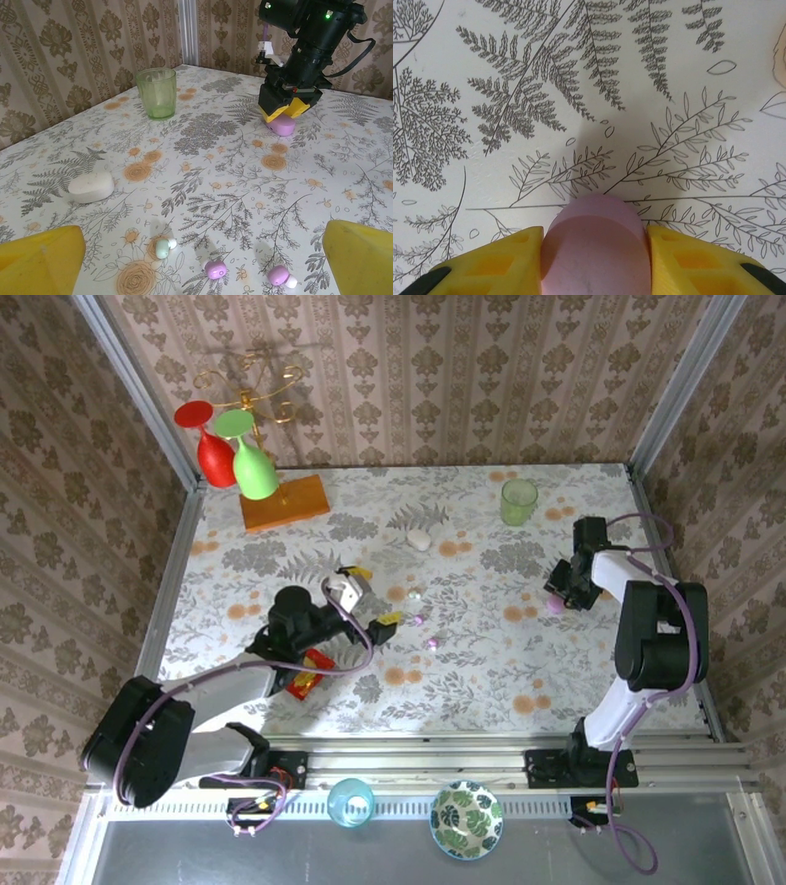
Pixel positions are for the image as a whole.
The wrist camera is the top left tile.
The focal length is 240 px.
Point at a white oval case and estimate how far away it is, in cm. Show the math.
Pixel: (91, 187)
Edges: (89, 173), (93, 201)
Apparent size = √((93 - 89)² + (201 - 173)²) = 28 px
Physical size ≈ 4.1 cm
Distance from the camera = focal length × physical size / apparent size = 240 × 4.1 / 28 = 35.1 cm
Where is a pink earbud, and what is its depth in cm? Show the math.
Pixel: (215, 269)
Edges: (205, 270), (227, 269)
Apparent size = √((227 - 205)² + (270 - 269)²) = 22 px
Physical size ≈ 2.2 cm
Distance from the camera = focal length × physical size / apparent size = 240 × 2.2 / 22 = 24.0 cm
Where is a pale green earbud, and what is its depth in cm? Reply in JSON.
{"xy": [162, 247], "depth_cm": 26.2}
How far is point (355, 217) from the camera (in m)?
0.30
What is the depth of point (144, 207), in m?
0.33
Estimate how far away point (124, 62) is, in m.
0.65
